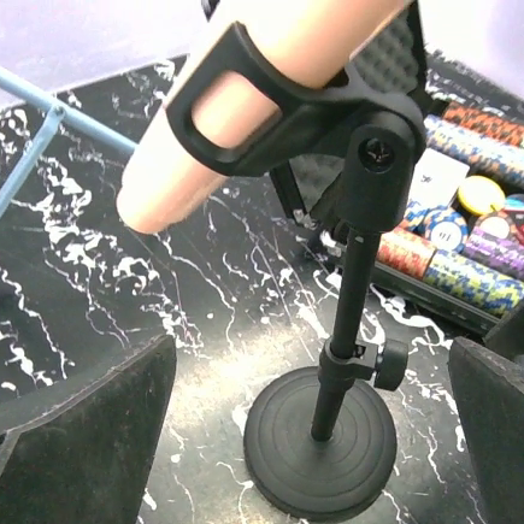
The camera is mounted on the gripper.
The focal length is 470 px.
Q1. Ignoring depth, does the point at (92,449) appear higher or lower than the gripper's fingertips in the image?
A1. Lower

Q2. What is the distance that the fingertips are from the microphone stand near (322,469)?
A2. About 22.1 centimeters

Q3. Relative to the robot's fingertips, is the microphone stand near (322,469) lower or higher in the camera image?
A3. Lower

